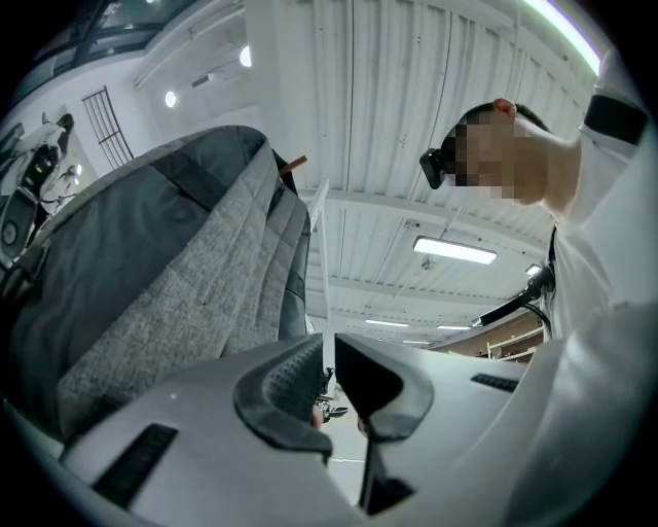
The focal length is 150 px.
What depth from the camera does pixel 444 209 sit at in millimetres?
1470

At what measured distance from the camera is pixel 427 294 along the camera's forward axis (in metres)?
2.942

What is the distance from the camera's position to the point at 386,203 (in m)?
1.503

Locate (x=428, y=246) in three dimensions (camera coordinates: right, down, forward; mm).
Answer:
(1088, -179, 1544)

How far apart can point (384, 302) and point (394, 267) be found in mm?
1239

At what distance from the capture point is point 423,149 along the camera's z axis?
1.083 m

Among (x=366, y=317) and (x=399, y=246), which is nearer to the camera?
(x=399, y=246)

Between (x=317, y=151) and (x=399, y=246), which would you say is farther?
(x=399, y=246)

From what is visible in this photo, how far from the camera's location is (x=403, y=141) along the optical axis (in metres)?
1.079

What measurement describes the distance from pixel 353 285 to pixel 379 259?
87.7cm

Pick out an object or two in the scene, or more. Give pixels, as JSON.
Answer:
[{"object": "backpack", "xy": [154, 269]}]

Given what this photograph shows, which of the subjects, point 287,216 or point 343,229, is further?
point 343,229

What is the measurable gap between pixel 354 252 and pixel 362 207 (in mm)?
937

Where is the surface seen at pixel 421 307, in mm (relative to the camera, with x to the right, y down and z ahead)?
(2197, 1074, 3348)

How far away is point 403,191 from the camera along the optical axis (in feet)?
4.840

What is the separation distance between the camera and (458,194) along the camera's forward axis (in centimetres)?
129.5

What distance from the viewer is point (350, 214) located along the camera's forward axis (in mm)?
1826

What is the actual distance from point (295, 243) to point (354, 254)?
7.215ft
